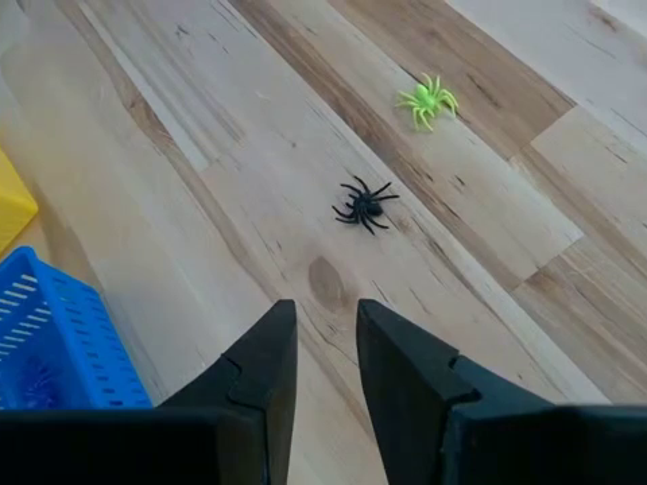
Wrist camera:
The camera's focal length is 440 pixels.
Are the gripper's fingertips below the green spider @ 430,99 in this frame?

Yep.

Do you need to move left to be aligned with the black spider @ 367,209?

Nope.

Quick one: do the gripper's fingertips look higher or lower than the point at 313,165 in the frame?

Lower.

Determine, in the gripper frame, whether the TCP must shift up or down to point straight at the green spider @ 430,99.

Up.

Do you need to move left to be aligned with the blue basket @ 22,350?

Yep.

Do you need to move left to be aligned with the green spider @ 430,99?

Nope.

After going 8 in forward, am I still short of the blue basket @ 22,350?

Nope.

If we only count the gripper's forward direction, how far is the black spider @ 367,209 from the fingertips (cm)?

13.1 cm.

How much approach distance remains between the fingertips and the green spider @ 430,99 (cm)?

15.4 cm.

